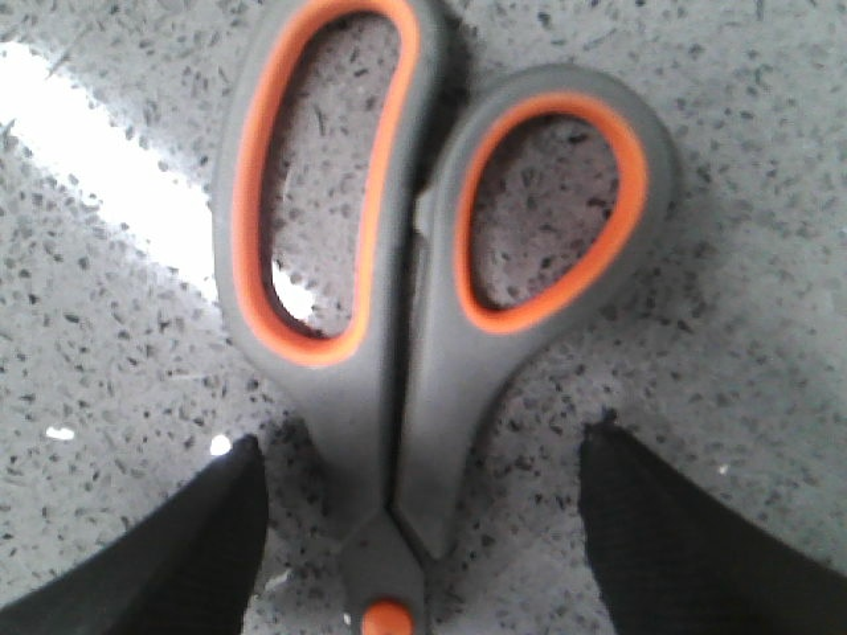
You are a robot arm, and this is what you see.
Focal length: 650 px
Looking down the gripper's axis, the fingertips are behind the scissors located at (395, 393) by 10 mm.
